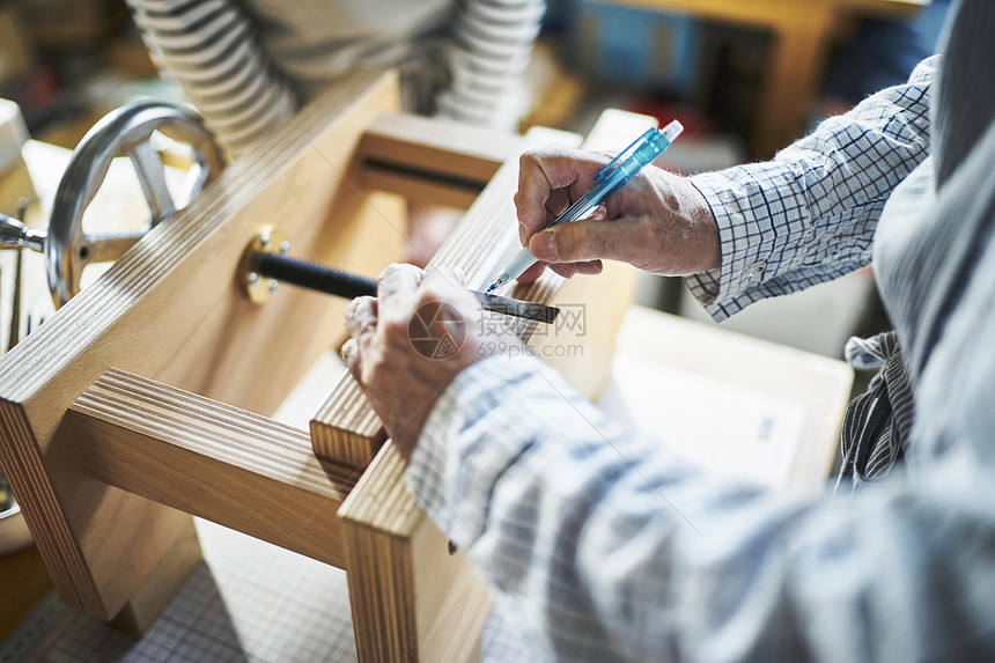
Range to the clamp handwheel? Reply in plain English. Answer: Looks like 64.7 cm.
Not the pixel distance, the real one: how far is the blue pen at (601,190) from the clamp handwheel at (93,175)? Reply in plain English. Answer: Just about 30.5 cm.
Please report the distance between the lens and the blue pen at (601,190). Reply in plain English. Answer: I'd estimate 61.7 cm.
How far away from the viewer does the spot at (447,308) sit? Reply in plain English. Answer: Looks like 52.4 cm.
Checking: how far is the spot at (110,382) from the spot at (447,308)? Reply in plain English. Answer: Best guess: 20.9 cm.
